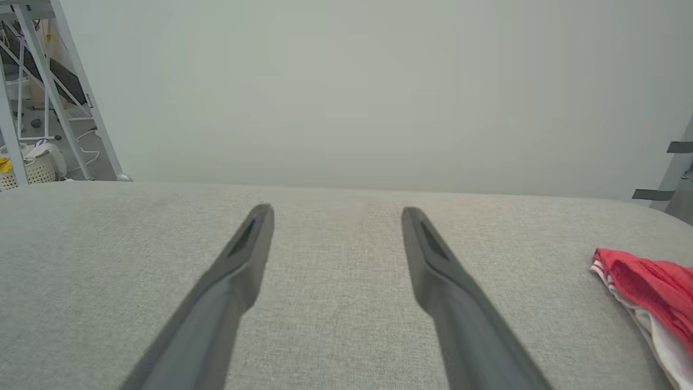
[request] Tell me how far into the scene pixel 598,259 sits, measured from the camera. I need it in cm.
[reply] About 30.3 cm
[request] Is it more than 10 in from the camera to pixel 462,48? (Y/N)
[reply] Y
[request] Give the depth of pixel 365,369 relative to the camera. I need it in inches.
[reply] About 8.6 in
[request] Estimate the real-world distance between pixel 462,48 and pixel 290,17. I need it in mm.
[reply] About 274 mm
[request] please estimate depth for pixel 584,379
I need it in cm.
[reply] About 21.4 cm
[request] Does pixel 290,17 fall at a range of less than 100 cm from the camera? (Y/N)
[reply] Y
